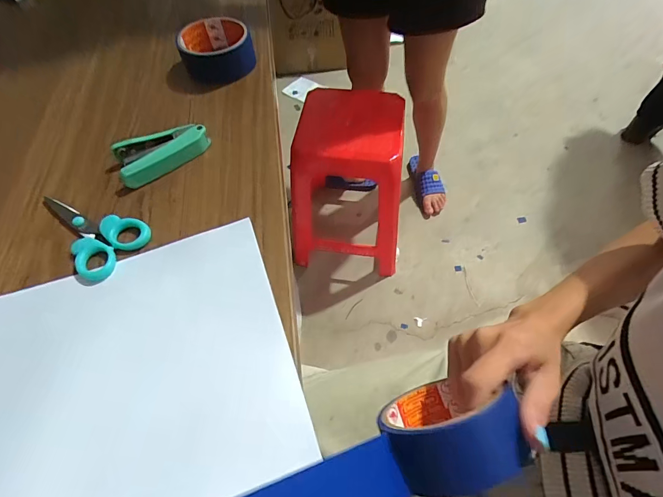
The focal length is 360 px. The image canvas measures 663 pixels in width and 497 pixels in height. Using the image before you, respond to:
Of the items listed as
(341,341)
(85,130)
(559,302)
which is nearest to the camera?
(559,302)

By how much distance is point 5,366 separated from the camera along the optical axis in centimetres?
27.1

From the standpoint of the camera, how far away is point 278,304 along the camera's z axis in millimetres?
288

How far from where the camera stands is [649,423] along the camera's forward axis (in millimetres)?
204

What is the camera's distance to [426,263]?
1144 millimetres

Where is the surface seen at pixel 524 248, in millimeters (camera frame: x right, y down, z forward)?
(631, 0, 1161)

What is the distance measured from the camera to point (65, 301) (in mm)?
298

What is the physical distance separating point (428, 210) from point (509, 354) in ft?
3.462

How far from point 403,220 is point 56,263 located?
102.9 centimetres

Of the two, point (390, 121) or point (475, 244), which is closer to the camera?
point (390, 121)

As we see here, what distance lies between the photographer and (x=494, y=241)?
1.156 metres

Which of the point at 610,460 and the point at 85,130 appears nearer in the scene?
the point at 610,460

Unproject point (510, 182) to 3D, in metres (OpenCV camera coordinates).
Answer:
(0.660, -0.242, 1.311)

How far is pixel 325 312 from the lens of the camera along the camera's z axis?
1055mm

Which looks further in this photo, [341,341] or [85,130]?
[341,341]

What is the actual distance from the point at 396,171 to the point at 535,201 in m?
0.729

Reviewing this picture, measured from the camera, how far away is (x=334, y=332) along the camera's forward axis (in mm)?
1025

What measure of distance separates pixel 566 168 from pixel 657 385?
54.01 inches

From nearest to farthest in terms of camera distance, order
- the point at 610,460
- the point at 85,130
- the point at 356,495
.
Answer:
the point at 356,495 → the point at 610,460 → the point at 85,130

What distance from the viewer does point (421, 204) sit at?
122.7cm

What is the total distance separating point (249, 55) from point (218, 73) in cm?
4.6

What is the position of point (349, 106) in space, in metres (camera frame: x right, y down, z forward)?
(0.052, -0.382, 0.981)

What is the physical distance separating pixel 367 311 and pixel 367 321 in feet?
0.097
